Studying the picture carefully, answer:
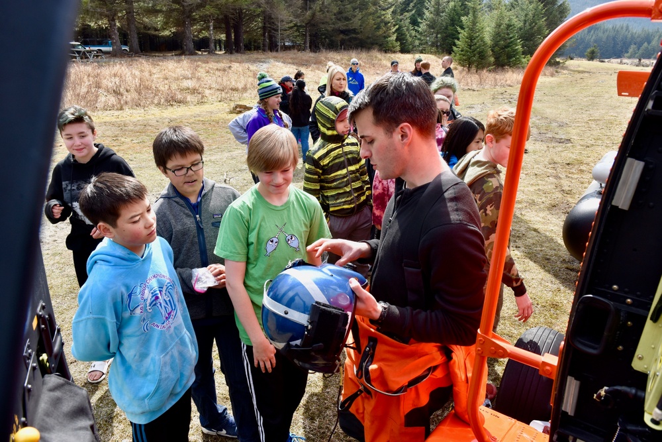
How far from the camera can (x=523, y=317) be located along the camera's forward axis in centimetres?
308

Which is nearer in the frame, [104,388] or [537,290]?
[104,388]

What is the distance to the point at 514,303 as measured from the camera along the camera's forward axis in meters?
4.84

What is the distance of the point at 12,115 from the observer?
0.38 meters

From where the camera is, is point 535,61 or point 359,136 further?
point 359,136

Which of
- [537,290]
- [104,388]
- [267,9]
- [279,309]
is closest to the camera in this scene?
[279,309]

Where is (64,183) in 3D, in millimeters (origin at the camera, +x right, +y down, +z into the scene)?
(-2095, -297, 3391)

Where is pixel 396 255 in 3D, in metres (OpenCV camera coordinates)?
(0.28, 0.15, 1.83)

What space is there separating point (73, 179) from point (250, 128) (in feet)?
9.64

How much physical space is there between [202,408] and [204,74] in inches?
1001

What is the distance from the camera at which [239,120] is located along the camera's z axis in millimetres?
6328

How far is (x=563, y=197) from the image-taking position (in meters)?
8.21

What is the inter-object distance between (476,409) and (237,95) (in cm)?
2128

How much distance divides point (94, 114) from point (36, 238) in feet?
57.2

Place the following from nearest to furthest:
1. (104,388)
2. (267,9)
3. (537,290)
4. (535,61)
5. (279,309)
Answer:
(535,61), (279,309), (104,388), (537,290), (267,9)

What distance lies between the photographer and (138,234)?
214 centimetres

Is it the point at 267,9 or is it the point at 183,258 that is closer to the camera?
the point at 183,258

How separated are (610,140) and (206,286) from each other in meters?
13.0

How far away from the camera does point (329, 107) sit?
394cm

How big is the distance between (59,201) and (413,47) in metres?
61.2

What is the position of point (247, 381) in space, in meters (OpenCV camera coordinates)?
(-0.49, 0.95, 2.55)

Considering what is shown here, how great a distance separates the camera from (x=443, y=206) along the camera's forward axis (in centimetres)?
170

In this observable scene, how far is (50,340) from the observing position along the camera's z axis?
165 cm
